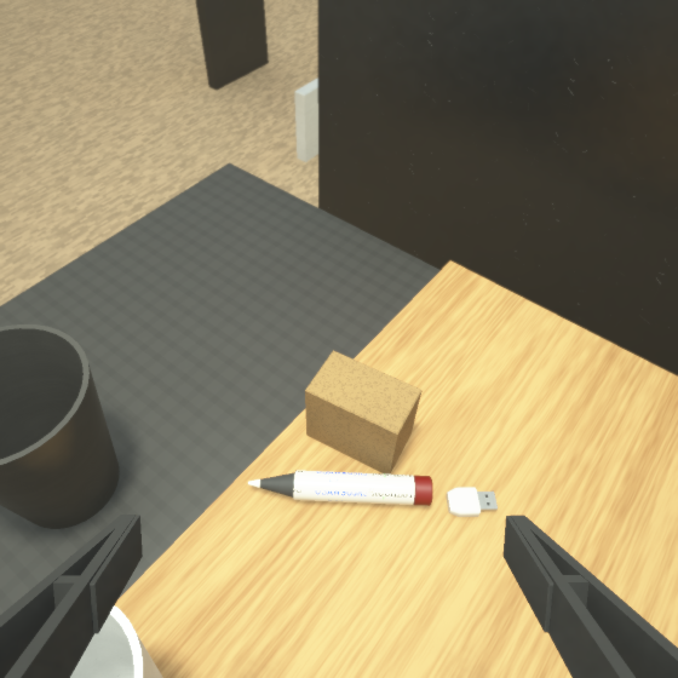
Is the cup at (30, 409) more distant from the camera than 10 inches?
yes
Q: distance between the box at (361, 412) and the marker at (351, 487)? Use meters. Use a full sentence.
Measured in 3D, the distance from the box at (361, 412) to the marker at (351, 487) is 0.050 meters.
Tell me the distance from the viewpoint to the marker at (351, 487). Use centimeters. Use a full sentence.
Looking through the camera, the marker at (351, 487) is about 35.1 centimeters away.
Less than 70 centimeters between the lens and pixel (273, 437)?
yes
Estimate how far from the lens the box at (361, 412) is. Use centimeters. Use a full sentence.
Relative to the camera, the box at (361, 412) sits at a depth of 34.0 centimeters.
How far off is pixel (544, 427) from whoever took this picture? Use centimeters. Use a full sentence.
Relative to the camera, pixel (544, 427) sits at a depth of 40.3 centimeters.
